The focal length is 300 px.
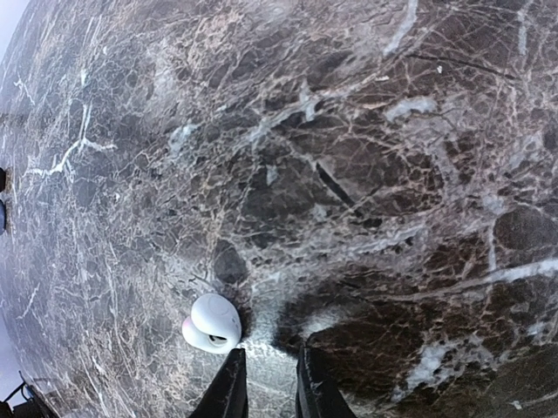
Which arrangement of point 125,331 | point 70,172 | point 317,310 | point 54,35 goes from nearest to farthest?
point 317,310, point 125,331, point 70,172, point 54,35

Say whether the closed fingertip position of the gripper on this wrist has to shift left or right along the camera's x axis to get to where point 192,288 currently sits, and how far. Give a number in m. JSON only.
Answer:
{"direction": "left", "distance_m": 0.033}

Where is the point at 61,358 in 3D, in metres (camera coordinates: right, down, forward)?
(-0.227, 0.161, 0.241)

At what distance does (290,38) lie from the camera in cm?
9.0

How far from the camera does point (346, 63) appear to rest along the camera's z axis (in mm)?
82

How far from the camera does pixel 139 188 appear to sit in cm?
13.4

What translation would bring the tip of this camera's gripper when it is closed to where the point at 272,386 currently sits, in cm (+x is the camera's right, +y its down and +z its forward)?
(0.0, 1.7, 1.0)

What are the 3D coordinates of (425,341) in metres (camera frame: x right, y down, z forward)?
(0.046, 0.039, 0.075)

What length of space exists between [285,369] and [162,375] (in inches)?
3.25

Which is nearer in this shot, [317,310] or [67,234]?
[317,310]

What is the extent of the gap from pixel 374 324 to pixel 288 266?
0.034 metres

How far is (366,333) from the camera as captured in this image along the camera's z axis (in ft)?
0.276

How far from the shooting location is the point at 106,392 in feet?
0.613

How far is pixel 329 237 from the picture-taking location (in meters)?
0.089

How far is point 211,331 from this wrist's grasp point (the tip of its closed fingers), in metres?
0.025

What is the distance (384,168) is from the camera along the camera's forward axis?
79 mm

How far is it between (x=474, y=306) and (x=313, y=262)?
5.1 cm

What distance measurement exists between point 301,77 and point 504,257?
0.266 feet

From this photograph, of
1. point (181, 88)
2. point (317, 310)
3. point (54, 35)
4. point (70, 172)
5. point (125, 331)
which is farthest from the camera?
point (54, 35)

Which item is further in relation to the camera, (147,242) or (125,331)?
(125,331)

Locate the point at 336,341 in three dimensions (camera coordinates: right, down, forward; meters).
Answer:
(0.021, 0.043, 0.090)

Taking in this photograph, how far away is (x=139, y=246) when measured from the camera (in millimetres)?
137

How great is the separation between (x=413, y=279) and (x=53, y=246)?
26.0 cm

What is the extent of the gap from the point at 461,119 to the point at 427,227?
31 millimetres

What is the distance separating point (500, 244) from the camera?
0.064 metres

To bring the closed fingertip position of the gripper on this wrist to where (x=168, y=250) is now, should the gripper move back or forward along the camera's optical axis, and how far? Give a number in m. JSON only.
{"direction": "forward", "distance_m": 0.032}
